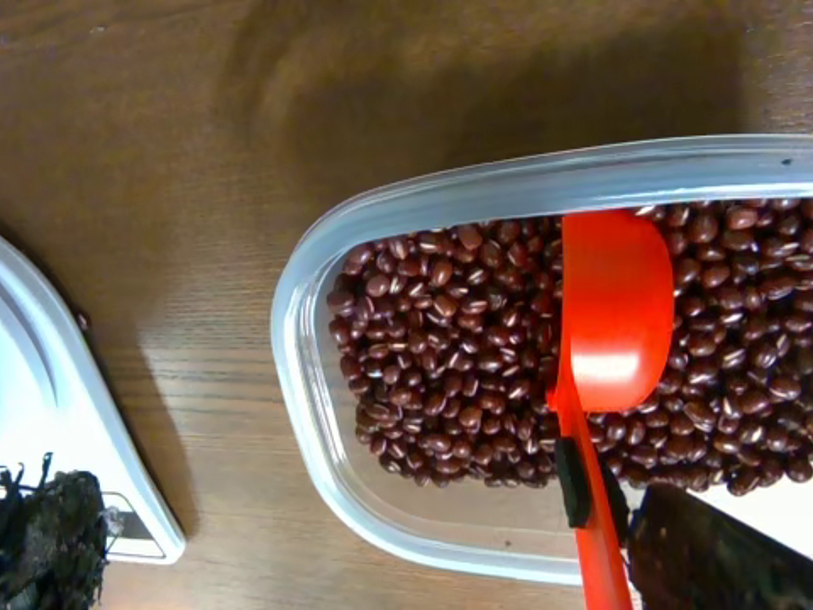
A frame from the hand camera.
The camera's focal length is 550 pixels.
Compared with the red scoop near x=610, y=322, which side edge of the frame is the reddish-brown beans near x=431, y=354 closer to, left or right?

left

For someone standing across from the camera and looking straight back at it, is the red scoop near x=610, y=322 to the right or left of the reddish-brown beans near x=431, y=354?

left

